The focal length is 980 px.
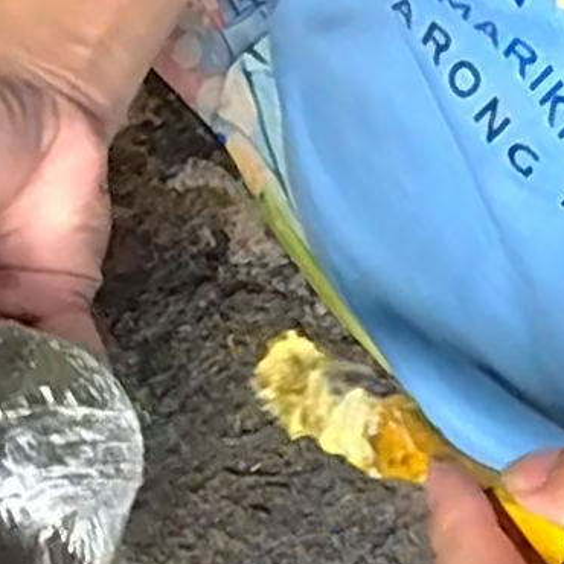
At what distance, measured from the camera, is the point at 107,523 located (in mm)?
261

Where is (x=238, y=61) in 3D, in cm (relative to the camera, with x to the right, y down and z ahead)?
(-1.9, -9.6, 42.9)

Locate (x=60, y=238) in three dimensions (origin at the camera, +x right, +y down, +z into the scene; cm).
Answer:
(-7.0, -1.4, 30.7)

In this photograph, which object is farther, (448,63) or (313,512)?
(313,512)

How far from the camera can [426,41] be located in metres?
0.286

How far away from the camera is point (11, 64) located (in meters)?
0.309

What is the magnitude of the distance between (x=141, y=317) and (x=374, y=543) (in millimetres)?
140

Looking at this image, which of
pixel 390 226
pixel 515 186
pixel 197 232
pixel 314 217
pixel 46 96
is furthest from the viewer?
pixel 197 232

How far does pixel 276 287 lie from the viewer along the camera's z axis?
43.4cm

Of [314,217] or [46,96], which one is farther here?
[314,217]

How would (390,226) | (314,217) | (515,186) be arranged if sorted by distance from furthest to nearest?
(314,217) > (390,226) > (515,186)

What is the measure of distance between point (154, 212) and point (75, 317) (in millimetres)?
141

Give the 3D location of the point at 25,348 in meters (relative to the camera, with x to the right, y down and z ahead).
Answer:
(-0.069, 0.018, 0.261)

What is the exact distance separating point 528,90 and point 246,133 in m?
0.189

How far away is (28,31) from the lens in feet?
1.030

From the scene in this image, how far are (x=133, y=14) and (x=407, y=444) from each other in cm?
17.2

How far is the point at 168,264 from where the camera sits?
0.437m

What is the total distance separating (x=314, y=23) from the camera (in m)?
0.357

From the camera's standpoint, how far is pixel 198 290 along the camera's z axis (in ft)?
1.421

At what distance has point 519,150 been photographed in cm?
27.2

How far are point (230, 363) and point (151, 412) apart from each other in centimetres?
4.1

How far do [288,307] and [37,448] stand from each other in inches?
7.45

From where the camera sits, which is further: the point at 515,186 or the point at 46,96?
the point at 46,96
